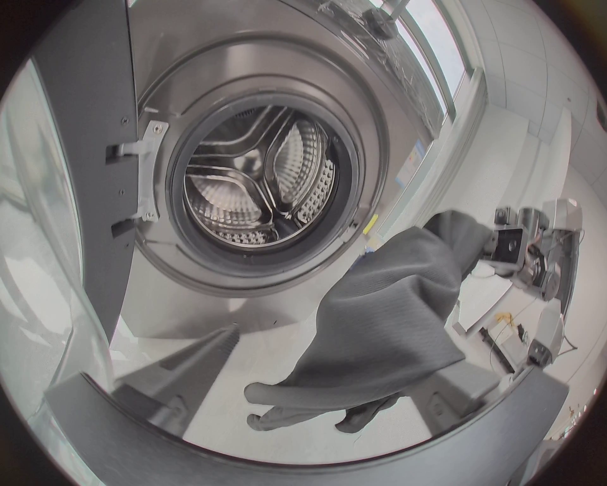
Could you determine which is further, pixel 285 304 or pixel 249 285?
pixel 285 304

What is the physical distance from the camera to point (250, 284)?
1.136 feet

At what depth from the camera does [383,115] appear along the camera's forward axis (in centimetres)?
21.2

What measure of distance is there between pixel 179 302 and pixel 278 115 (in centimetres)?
52.6

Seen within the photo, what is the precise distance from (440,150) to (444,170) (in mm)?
222

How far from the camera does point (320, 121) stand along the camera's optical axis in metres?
0.207

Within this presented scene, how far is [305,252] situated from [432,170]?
6.175 ft

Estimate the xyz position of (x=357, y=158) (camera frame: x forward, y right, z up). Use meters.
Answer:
(0.254, 0.093, 0.143)

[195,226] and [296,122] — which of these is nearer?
[195,226]

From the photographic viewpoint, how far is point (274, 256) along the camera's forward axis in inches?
14.31

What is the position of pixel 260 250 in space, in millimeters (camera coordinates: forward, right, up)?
(369, -98, -18)

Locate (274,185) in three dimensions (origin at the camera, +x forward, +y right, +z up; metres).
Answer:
(0.529, -0.096, 0.189)

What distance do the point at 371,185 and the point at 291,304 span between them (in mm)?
380

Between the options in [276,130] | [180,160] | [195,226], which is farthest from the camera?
[276,130]

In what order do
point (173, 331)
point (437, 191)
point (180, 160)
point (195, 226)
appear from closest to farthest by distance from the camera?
point (180, 160), point (195, 226), point (173, 331), point (437, 191)

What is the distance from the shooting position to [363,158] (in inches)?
10.34

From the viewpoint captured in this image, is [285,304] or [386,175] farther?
[285,304]

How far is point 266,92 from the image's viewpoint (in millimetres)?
143

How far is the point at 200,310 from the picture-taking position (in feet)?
1.044

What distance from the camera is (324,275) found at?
17.43 inches

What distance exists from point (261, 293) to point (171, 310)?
0.210 meters

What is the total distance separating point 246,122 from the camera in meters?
0.368

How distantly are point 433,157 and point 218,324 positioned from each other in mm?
2214
